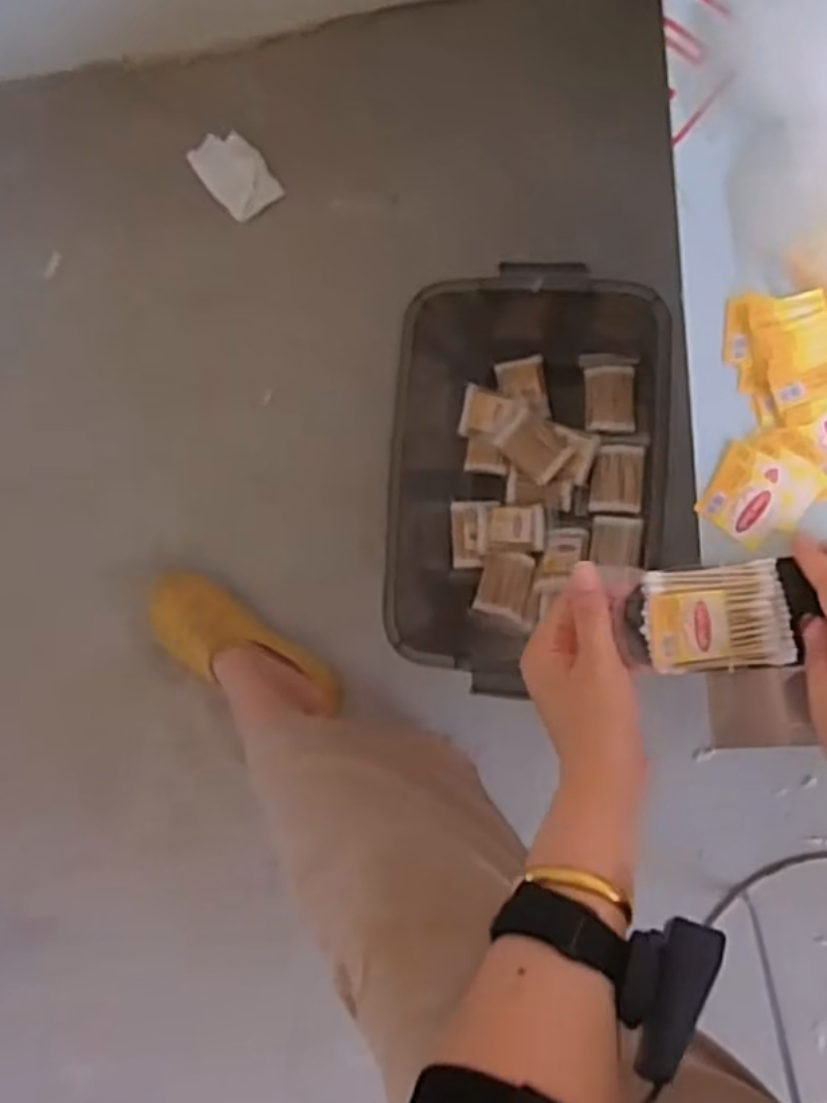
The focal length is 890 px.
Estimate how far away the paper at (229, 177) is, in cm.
107.5
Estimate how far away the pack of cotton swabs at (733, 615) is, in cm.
51.3
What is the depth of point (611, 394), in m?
0.972
